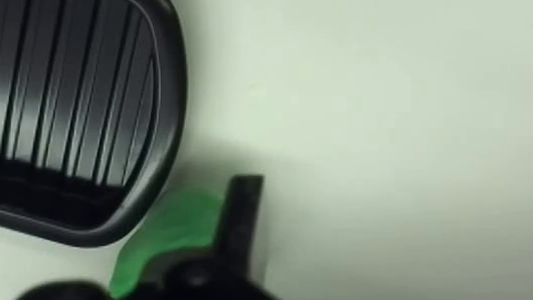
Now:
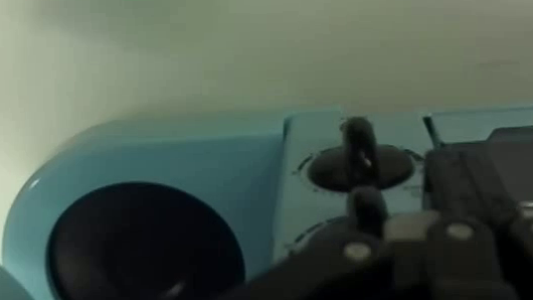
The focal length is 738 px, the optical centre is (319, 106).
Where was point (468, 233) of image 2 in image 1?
on the gripper
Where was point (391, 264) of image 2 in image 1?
on the gripper
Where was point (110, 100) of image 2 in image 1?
out of view
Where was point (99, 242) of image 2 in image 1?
out of view
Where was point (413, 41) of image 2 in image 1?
out of view
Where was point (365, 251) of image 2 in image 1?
on the gripper
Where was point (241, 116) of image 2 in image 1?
out of view
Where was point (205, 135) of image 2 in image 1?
out of view
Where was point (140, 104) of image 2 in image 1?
out of view
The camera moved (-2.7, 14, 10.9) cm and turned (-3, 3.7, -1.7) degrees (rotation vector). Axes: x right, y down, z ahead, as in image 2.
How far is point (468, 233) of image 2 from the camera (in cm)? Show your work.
Same point in image 1: it moves with the camera, so can't triangulate
Depth by eye ~ 12.6 cm
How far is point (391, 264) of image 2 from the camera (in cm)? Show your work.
Same point in image 1: it moves with the camera, so can't triangulate
Depth by eye ~ 12.3 cm
